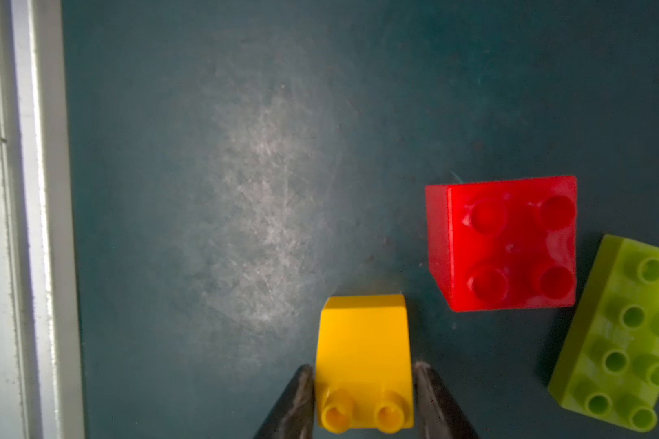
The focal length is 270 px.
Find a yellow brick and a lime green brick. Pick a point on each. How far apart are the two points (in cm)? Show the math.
Yellow brick: at (363, 355), depth: about 8.7 cm
Lime green brick: at (646, 288), depth: about 9.4 cm
Difference in the image plane: about 9.9 cm
Depth difference = 9.4 - 8.7 = 0.7 cm
Straight-line distance = sqrt(difference in the image plane^2 + depth difference^2) = sqrt(9.9^2 + 0.7^2) = 9.9 cm
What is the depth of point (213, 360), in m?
0.123
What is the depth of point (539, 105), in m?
0.104
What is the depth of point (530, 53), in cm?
10.3
